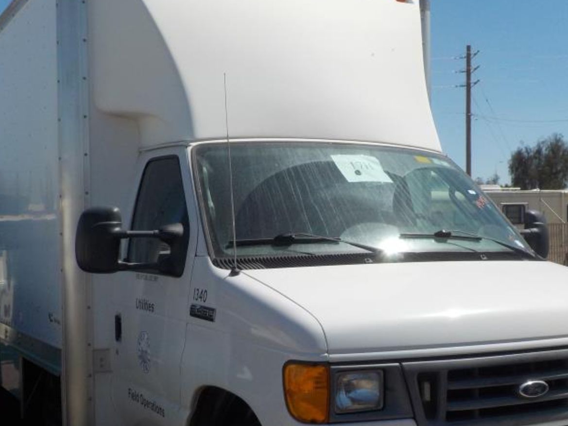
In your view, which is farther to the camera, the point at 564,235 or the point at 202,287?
the point at 564,235

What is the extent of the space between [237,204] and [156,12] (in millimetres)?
1241

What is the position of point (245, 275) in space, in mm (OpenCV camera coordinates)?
(-171, 280, 3795)

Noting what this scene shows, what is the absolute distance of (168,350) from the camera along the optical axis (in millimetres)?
4282

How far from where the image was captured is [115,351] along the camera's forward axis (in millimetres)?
4904

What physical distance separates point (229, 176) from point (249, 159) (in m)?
0.23

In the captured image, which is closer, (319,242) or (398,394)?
(398,394)

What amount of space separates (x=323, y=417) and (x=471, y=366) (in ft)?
2.08

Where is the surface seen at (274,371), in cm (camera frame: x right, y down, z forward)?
(-4, 64, 338)

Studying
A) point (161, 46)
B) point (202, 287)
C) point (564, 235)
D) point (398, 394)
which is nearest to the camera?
point (398, 394)

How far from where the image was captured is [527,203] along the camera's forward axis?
2304 centimetres

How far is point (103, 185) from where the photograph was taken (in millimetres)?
4992

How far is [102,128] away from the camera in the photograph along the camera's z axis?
4995 mm

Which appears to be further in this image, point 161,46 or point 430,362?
point 161,46

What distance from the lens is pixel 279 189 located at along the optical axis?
4.39 meters

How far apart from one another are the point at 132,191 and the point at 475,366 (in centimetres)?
241

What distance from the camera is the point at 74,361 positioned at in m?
4.86

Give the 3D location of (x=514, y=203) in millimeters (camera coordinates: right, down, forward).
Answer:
(6213, -260, 22859)

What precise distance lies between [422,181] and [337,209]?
2.39ft

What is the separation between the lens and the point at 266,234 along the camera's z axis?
4145mm

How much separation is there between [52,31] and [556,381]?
347 cm

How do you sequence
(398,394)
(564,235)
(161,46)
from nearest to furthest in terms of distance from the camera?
(398,394), (161,46), (564,235)

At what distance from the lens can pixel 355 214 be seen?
437cm
